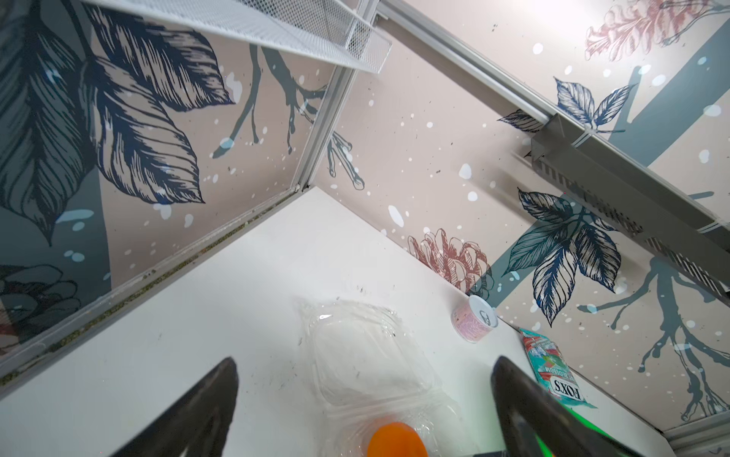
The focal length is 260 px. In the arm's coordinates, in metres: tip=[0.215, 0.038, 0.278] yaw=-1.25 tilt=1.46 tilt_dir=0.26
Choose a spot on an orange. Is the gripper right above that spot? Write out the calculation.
Orange: pixel (396, 440)
Where the gripper would land: below the picture
Offset right in the picture ≈ 0.162 m
Offset up in the picture ≈ 0.065 m
Picture right, in the arm's axes = (cos(yaw), sin(yaw)) = (cos(-1.25), sin(-1.25)) = (0.315, -0.949)
Picture up, in the arm's axes = (-sin(yaw), cos(yaw)) = (0.949, 0.315)
Move = offset right * picture right + offset up * picture up = 0.162 * (0.315, -0.949) + 0.065 * (0.949, 0.315) = (0.113, -0.133) m
Goal = tip + move = (0.215, 0.038) + (0.113, -0.133) = (0.328, -0.095) m
Distance to move = sqrt(0.113^2 + (-0.133)^2) = 0.175 m
Lined up (within 0.02 m)? 0.175 >= 0.02, so no
